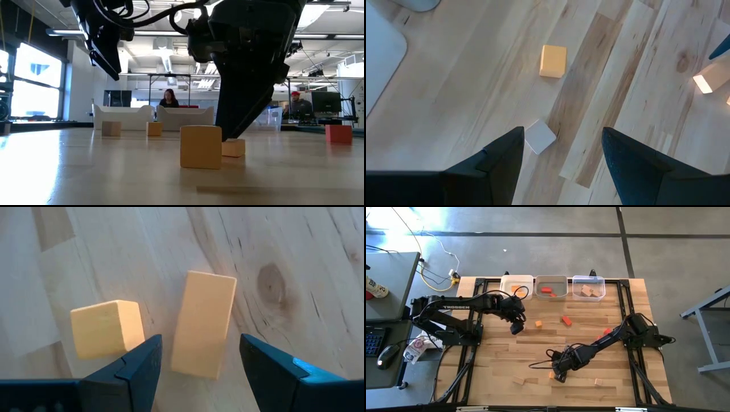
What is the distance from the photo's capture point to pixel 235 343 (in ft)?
0.393

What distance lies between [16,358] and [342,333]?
9.07 inches

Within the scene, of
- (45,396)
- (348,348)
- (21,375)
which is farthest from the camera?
(21,375)

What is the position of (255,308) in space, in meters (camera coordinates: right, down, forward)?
(0.045, -0.001, 0.119)

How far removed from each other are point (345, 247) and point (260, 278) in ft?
0.177

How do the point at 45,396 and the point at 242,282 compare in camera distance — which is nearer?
the point at 45,396

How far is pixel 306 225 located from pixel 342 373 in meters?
0.094

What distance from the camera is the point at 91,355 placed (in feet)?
0.338

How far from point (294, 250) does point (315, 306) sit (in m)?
0.038

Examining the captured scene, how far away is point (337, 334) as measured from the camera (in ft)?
0.367

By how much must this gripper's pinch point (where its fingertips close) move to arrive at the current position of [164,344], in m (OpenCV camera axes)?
(-0.025, 0.005, 0.017)

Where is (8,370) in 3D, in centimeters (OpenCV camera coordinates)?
(-13.8, 4.7, 14.3)

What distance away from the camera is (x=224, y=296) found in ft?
0.323

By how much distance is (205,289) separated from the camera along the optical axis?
0.327 ft

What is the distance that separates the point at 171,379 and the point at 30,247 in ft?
0.488

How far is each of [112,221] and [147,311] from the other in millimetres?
71

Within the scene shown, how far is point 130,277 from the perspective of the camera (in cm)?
13.1

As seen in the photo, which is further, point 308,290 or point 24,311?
point 24,311

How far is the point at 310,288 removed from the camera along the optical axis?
115mm

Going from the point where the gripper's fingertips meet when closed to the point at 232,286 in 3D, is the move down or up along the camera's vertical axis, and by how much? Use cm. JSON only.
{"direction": "up", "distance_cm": 3.1}

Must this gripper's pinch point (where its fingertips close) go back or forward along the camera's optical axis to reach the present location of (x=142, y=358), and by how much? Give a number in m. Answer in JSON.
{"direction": "back", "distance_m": 0.035}

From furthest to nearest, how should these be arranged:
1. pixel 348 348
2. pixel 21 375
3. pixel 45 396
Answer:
pixel 21 375 > pixel 348 348 > pixel 45 396

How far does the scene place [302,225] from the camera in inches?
4.57

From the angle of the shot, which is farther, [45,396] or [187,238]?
[187,238]

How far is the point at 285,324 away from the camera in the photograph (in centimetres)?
11.6

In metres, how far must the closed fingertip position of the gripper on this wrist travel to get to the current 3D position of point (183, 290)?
0.038

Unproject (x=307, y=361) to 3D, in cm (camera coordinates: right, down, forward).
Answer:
(7.6, 3.2, 11.4)
